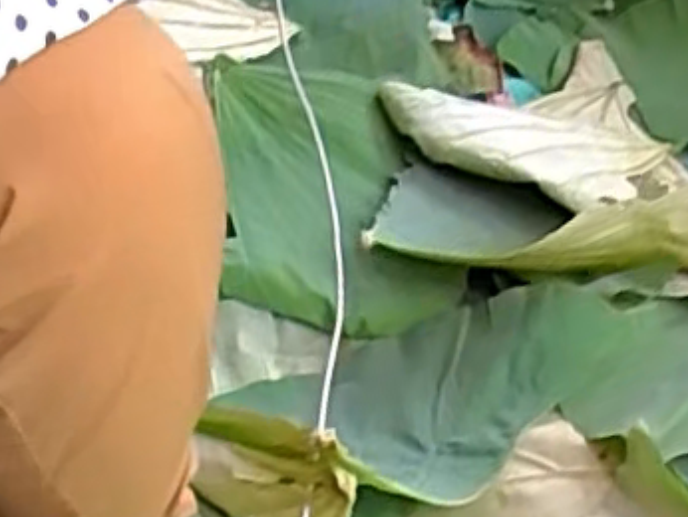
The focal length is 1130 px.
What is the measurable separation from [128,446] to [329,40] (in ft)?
2.550

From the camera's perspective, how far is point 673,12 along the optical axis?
1.303m

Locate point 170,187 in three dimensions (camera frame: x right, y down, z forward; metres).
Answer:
(-0.061, -0.025, 0.397)

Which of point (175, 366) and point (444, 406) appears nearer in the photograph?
point (175, 366)

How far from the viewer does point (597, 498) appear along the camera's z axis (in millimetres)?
675

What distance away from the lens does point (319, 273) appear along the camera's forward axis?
0.958 m

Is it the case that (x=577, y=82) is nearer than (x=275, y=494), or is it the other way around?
(x=275, y=494)

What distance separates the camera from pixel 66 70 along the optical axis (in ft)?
1.247

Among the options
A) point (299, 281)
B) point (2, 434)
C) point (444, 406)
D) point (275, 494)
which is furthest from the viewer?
point (299, 281)

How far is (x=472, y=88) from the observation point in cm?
119.3

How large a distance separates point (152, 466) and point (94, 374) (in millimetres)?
101

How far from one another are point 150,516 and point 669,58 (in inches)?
36.02

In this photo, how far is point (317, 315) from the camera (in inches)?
36.02

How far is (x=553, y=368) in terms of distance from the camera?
30.13 inches

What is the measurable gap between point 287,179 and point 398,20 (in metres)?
0.272

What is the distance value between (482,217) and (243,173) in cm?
22.5

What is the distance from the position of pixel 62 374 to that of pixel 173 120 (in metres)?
0.105

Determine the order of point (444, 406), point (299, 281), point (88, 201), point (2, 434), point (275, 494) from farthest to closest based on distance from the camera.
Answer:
point (299, 281) > point (444, 406) > point (275, 494) > point (2, 434) > point (88, 201)

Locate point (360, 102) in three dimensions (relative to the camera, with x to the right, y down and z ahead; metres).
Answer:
(0.016, -0.152, 1.097)

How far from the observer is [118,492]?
20.29 inches

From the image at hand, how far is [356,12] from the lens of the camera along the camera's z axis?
48.29 inches

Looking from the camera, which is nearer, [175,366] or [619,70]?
[175,366]

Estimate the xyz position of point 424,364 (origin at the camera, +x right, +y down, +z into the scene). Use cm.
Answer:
(5.9, 7.8, 83.1)
